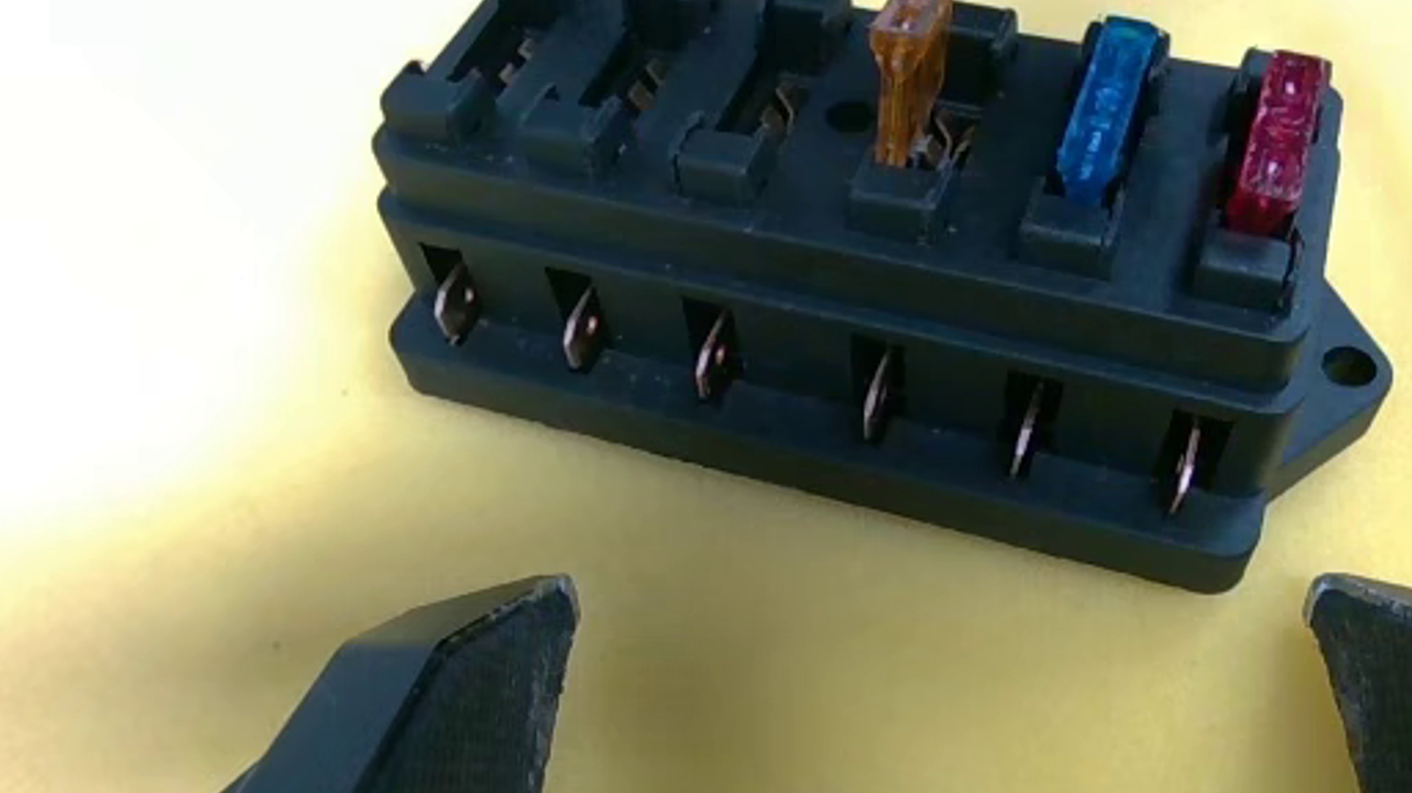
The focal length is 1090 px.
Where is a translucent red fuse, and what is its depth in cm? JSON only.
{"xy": [1273, 169], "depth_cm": 9.4}
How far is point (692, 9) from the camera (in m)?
0.12
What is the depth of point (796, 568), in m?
0.12
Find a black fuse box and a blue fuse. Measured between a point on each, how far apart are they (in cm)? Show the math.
Black fuse box: at (661, 251), depth ≈ 11.0 cm
Blue fuse: at (1096, 141), depth ≈ 9.8 cm
Offset in the image plane ≈ 4.2 cm
Depth offset = 11.0 − 9.8 = 1.2 cm
Distance = √(offset in the image plane² + depth offset²) = √(4.2² + 1.2²) = 4.4 cm
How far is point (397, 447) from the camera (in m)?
0.13
